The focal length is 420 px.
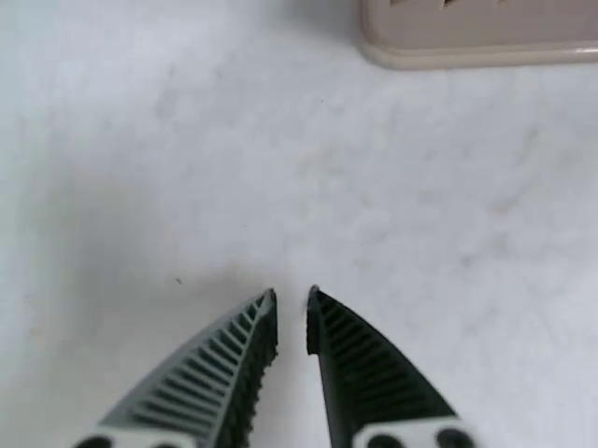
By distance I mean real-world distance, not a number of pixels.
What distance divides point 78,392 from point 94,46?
0.14 m

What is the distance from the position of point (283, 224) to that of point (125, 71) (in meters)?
0.09

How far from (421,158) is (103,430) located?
0.395ft

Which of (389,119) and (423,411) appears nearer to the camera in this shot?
(423,411)

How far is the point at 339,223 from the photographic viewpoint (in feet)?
0.47

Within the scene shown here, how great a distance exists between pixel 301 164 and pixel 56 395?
0.382ft

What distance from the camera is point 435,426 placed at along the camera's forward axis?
0.08m

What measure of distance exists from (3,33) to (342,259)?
0.18 metres

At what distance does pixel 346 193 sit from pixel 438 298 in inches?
1.81

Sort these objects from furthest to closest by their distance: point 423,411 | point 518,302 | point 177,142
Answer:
point 177,142 > point 518,302 > point 423,411

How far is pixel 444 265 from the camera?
137mm

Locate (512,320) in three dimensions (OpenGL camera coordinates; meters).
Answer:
(0.066, -0.029, -0.131)

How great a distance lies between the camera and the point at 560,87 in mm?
145

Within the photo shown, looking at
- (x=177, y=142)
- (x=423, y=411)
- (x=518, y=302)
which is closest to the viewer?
(x=423, y=411)

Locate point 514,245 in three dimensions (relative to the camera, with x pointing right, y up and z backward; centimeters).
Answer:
(6.9, -0.6, -13.6)

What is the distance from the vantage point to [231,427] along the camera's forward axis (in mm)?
84

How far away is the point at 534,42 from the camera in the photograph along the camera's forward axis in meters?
0.15

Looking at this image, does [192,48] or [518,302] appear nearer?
[518,302]

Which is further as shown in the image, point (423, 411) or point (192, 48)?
point (192, 48)

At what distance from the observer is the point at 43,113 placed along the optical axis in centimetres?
17.1

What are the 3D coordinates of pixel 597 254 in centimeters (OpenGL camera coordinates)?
(9.3, -0.9, -13.2)

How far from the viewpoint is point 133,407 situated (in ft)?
0.27

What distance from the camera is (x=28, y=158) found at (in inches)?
6.59
